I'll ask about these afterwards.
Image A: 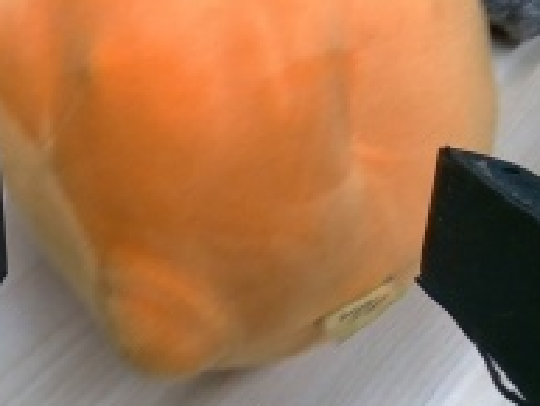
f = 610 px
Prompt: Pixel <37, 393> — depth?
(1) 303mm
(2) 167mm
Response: 2

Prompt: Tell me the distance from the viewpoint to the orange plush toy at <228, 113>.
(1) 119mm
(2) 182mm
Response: 1

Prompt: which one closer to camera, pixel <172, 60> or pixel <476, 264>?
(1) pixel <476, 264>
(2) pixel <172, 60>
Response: 1

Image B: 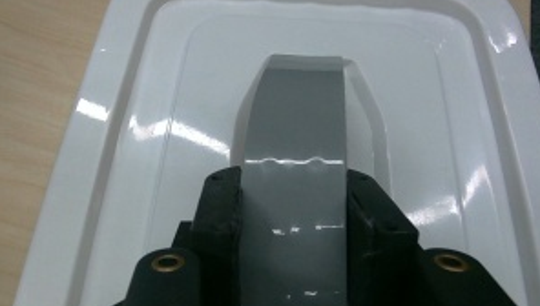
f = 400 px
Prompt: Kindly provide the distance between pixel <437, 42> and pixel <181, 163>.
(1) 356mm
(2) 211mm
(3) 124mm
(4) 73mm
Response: 3

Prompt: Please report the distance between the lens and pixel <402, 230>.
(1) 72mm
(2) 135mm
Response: 1

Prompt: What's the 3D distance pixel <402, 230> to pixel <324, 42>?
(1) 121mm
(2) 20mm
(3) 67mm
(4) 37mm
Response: 1

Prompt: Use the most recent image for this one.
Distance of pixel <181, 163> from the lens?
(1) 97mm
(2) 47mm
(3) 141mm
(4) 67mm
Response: 3

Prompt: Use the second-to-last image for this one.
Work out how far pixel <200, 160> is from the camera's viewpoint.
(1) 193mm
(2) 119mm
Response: 2

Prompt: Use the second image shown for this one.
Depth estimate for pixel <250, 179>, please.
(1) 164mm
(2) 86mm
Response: 2

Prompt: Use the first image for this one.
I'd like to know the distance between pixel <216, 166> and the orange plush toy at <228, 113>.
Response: 11mm

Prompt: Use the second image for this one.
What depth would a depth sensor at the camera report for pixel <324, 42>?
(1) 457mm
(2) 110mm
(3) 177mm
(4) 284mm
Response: 3

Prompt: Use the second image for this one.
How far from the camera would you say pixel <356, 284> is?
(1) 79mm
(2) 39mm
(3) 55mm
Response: 1

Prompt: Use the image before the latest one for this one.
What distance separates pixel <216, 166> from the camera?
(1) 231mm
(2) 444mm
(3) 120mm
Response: 3

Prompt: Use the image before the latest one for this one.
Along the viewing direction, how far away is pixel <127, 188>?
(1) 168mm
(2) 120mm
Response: 2

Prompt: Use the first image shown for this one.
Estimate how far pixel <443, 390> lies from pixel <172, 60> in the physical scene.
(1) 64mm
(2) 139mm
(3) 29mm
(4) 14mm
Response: 2

